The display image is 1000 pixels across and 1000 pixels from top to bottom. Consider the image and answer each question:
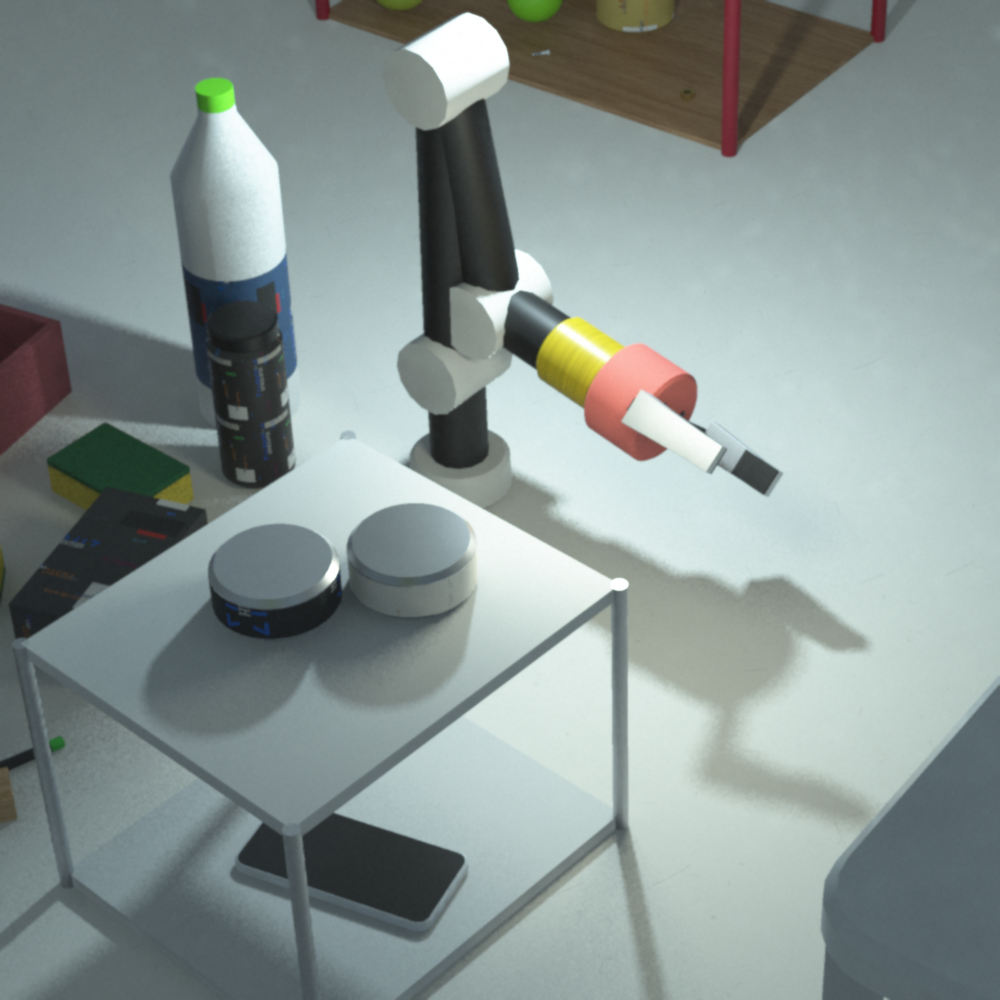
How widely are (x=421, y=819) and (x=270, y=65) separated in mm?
1160

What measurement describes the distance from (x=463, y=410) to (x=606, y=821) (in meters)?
0.41

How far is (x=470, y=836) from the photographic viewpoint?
5.793ft

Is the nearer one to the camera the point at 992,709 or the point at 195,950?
the point at 992,709

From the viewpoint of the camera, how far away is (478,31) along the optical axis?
184.9cm

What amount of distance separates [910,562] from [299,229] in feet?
2.43

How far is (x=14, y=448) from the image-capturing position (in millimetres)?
2165

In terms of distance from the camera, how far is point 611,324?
2284 mm

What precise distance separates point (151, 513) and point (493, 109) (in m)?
0.79

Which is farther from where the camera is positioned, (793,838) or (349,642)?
(793,838)

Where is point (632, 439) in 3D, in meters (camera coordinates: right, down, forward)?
(0.099, -0.045, 1.877)

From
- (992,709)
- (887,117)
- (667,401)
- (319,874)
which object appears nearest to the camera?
(992,709)

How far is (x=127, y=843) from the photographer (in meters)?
1.77

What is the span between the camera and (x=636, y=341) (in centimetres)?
226.1

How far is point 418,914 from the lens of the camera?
66.86 inches

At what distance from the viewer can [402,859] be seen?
1.74 metres

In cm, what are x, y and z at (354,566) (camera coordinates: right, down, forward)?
(-9.4, 4.3, 162.4)

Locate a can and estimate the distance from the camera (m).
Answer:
(275, 582), 1.608 m
